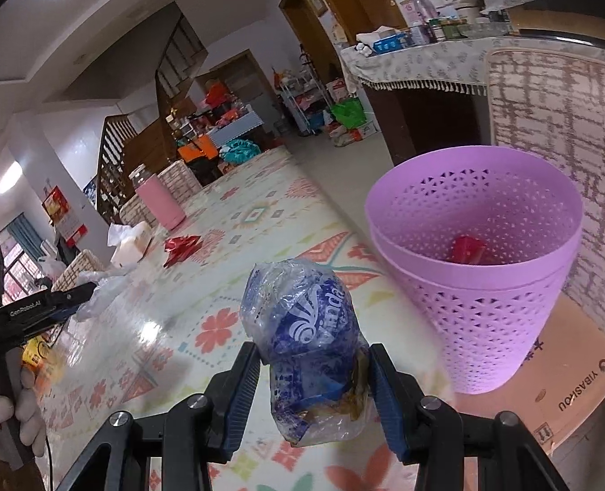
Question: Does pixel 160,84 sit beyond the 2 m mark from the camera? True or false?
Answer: True.

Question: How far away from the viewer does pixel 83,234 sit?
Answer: Somewhere near 2.36 m.

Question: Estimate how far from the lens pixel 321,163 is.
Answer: Its depth is about 2.82 m.

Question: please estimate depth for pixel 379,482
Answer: Approximately 0.10 m.

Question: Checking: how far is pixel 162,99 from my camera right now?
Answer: Roughly 3.42 m from the viewpoint.

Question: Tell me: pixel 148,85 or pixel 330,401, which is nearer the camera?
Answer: Pixel 330,401 is nearer the lens.

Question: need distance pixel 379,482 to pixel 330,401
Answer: About 0.06 m, straight-line.

